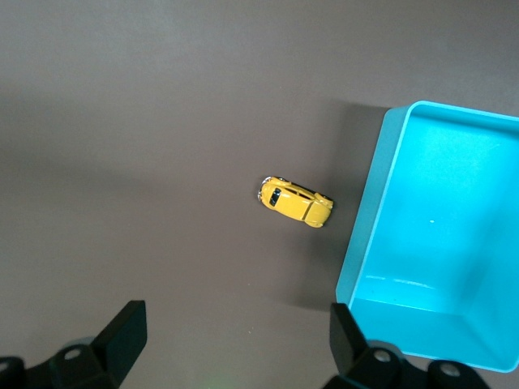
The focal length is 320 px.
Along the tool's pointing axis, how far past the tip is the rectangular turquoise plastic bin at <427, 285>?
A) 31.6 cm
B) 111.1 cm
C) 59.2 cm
A)
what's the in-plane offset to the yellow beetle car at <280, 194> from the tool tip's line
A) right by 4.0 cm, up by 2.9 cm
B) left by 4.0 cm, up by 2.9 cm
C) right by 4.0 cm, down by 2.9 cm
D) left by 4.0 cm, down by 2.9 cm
A)
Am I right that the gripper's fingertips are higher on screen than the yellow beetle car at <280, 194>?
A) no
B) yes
A)
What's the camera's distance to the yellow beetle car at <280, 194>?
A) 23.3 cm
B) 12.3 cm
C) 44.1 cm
C)
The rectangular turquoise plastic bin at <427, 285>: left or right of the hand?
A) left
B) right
B)
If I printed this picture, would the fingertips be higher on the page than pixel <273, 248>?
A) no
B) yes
A)
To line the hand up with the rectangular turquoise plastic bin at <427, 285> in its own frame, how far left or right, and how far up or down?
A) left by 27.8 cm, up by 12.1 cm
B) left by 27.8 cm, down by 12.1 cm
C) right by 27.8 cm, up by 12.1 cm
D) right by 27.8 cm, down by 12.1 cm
D)
